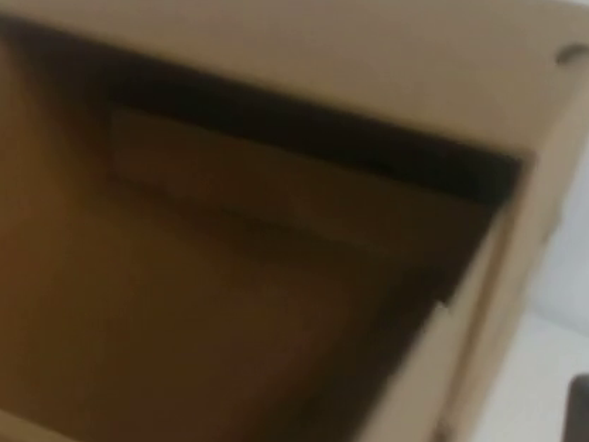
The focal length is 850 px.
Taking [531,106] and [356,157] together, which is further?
[356,157]

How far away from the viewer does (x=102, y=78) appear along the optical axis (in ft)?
1.668

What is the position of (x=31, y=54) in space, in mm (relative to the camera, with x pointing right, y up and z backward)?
(-134, 85, -446)

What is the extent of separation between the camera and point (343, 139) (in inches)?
17.96

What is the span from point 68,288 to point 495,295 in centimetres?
23.1

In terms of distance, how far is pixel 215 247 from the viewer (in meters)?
0.499

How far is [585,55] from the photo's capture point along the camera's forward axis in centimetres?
46.2

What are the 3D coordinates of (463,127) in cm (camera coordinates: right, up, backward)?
(6.5, 3.6, -33.1)

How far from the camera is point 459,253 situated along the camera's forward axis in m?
0.463

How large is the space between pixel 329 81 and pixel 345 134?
9.7 cm

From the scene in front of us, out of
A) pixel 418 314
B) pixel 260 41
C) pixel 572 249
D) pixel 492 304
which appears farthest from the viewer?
pixel 572 249

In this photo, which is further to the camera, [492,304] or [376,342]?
[376,342]

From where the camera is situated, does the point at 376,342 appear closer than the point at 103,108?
Yes

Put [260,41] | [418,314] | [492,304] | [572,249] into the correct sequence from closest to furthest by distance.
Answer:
[492,304], [260,41], [418,314], [572,249]

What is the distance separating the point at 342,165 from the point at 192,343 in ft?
0.414

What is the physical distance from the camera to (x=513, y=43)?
468mm

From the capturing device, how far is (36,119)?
0.467 meters

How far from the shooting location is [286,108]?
1.542 feet

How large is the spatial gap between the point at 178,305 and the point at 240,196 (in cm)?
8.5

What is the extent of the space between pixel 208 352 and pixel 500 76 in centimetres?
19.7

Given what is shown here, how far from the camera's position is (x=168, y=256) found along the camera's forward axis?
0.490 m

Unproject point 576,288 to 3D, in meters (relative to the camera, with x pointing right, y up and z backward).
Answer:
(0.245, -0.059, -0.739)

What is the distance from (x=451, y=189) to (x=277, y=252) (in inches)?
4.35
